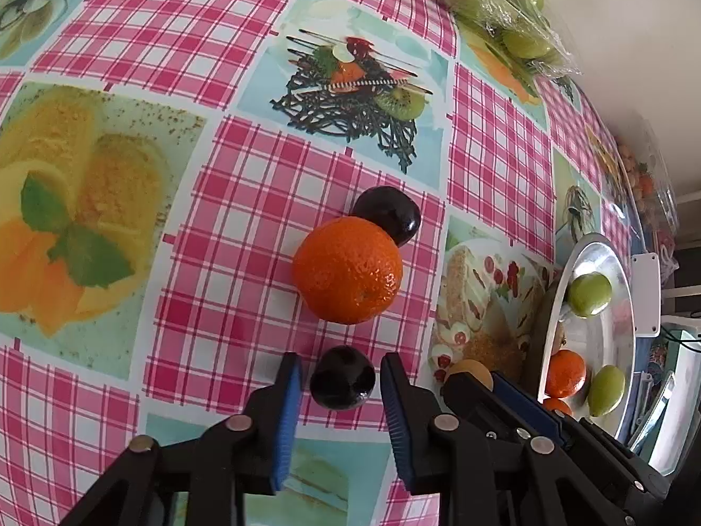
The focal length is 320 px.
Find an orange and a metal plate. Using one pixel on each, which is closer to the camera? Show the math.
Orange: pixel (346, 265), depth ≈ 10.7 cm
Metal plate: pixel (604, 339), depth ≈ 25.3 cm
Compare the depths: 10.7 < 25.3
Answer: orange
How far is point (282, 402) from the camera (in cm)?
8.9
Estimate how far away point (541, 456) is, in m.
0.060
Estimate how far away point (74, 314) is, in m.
0.095
